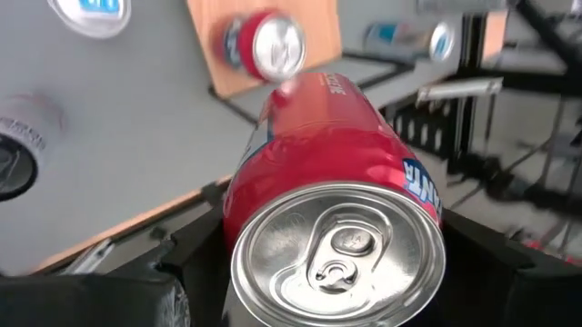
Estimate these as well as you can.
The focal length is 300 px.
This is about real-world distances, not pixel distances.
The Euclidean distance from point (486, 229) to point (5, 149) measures twenty-eight centimetres.
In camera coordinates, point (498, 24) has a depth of sixty-six centimetres.
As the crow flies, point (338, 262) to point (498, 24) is eighty-two centimetres.
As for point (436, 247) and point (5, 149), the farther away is point (5, 149).
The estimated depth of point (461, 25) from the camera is sixty centimetres.
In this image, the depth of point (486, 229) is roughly eight centimetres.
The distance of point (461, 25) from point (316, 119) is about sixty-eight centimetres.
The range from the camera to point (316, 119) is eight centimetres.
